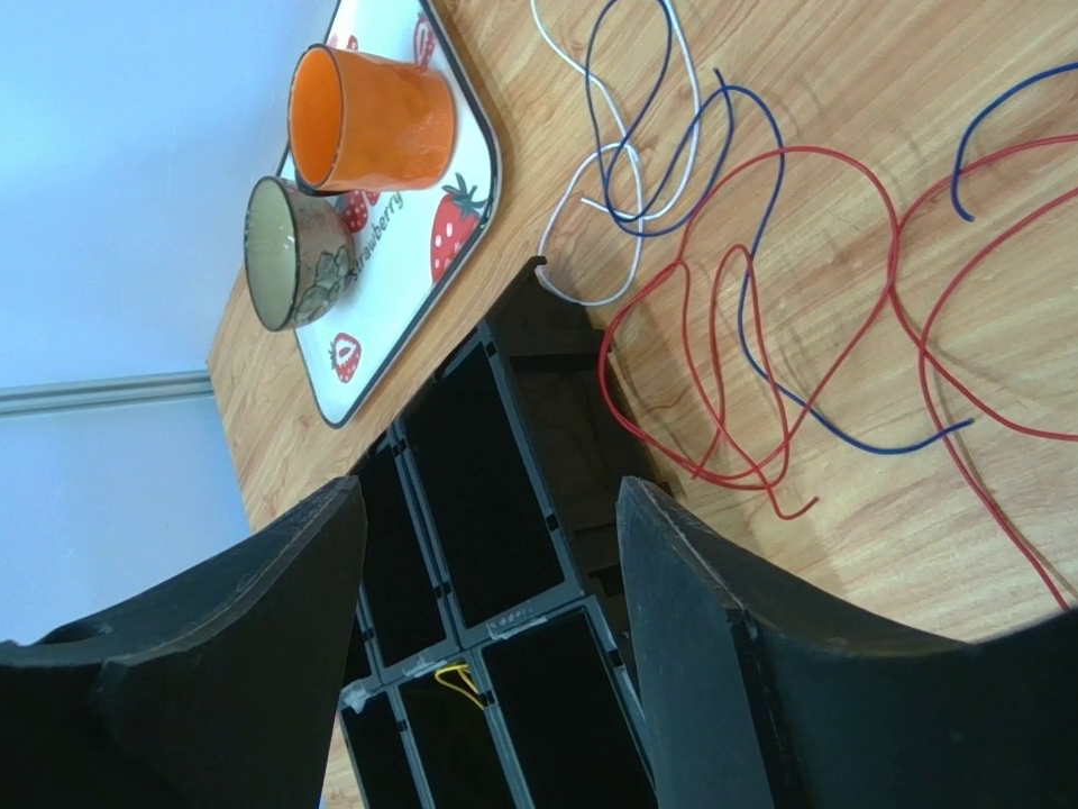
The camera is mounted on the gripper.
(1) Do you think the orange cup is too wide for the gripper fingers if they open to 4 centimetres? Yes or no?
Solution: yes
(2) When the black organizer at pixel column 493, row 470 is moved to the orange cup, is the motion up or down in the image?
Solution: up
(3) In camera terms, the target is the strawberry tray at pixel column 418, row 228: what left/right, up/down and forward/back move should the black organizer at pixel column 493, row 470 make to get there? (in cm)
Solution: left by 5.6; up by 17.2; forward by 8.5
